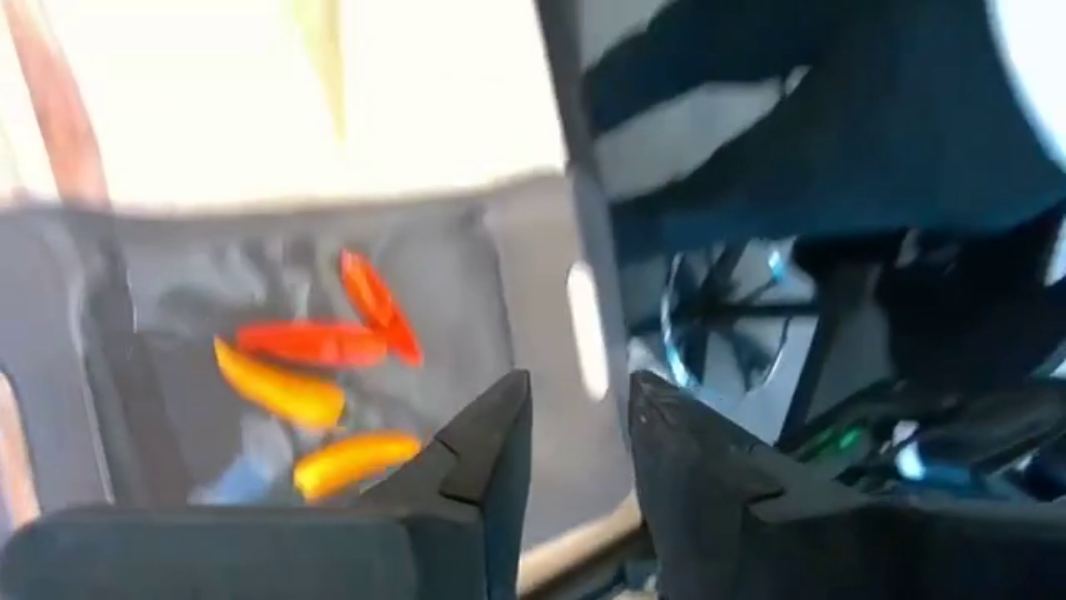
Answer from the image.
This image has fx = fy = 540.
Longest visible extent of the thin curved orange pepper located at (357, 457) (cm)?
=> ~5.3 centimeters
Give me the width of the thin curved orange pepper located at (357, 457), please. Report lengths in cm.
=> ~1.9 centimeters
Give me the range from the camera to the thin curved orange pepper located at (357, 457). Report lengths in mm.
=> ~235 millimeters
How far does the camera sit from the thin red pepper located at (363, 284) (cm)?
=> ~24.8 centimeters
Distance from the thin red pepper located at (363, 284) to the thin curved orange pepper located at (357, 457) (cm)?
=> ~7.7 centimeters
